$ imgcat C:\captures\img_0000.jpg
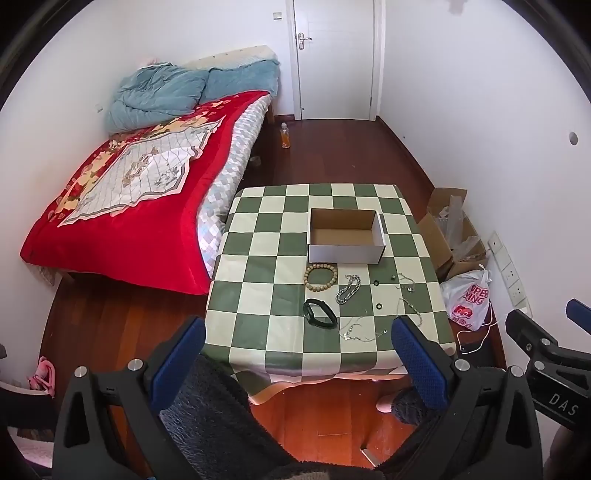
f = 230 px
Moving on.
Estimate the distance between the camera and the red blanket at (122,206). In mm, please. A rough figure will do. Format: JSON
{"answer_mm": 688}
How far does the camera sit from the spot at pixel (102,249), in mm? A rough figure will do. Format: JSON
{"answer_mm": 683}
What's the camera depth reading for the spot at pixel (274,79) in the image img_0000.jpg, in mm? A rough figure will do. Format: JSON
{"answer_mm": 1667}
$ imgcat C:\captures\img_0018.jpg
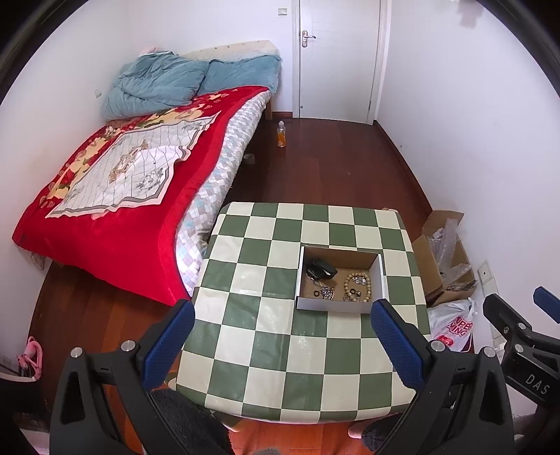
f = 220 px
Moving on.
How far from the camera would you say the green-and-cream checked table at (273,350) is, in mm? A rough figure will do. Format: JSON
{"answer_mm": 394}
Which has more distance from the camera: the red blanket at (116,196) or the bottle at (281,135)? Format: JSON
{"answer": "bottle"}
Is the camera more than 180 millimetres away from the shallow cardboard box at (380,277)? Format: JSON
{"answer": true}
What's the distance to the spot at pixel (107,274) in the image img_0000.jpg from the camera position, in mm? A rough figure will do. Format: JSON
{"answer_mm": 791}
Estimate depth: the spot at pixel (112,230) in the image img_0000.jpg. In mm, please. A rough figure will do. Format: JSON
{"answer_mm": 635}
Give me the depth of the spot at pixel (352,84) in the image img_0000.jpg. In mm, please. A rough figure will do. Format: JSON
{"answer_mm": 1905}
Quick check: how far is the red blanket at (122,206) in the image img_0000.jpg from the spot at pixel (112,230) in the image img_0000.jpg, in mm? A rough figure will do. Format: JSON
{"answer_mm": 112}
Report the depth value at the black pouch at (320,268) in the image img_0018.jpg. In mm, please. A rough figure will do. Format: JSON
{"answer_mm": 495}
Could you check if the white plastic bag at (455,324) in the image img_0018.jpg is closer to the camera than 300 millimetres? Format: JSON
{"answer": false}
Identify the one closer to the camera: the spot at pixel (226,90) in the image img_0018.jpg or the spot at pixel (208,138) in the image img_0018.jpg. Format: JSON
{"answer": "spot at pixel (208,138) in the image img_0018.jpg"}
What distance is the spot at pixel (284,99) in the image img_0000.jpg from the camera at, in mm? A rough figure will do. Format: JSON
{"answer_mm": 2088}
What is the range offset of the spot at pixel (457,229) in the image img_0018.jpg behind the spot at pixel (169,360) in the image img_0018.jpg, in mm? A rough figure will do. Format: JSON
{"answer_mm": 785}
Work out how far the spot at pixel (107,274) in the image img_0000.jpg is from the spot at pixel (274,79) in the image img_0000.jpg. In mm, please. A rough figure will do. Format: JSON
{"answer_mm": 2036}
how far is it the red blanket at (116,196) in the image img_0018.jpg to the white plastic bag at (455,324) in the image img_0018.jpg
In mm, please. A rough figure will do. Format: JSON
{"answer_mm": 1456}
